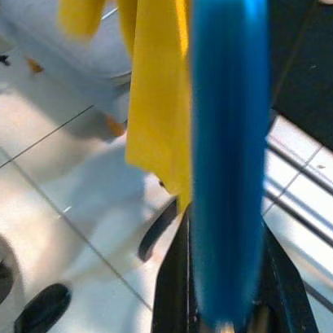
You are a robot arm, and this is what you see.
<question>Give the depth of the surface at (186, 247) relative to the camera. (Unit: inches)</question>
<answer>3.2in</answer>
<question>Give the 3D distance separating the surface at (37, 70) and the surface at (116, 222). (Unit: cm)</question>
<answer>55.6cm</answer>
